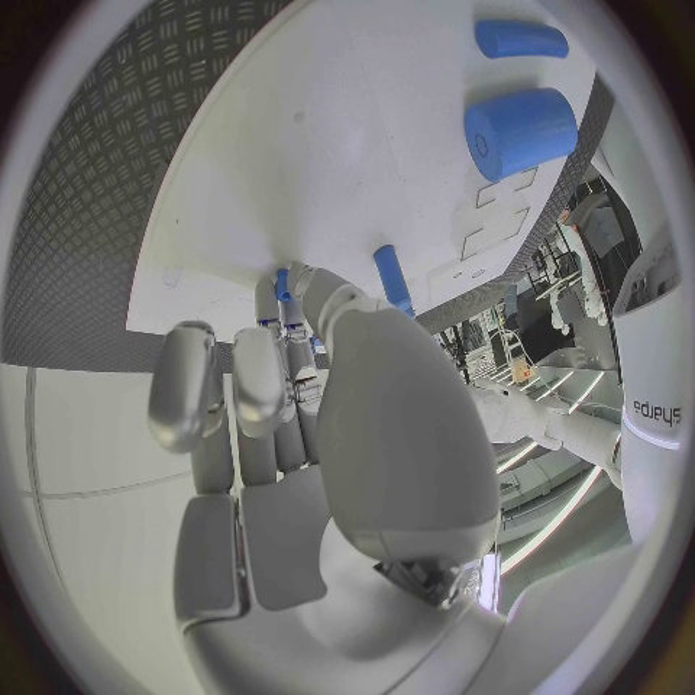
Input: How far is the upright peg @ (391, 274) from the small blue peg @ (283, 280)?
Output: around 7.6 centimetres
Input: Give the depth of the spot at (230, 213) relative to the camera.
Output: around 8.2 centimetres
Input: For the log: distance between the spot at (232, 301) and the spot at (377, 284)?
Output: around 14.4 centimetres
